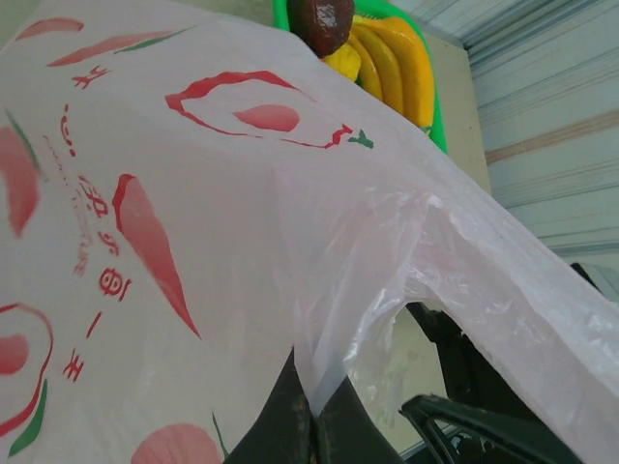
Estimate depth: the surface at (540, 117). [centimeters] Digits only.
75.9

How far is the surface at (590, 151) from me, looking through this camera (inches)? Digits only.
27.4

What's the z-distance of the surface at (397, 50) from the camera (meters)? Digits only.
0.498

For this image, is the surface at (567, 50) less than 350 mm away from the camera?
no

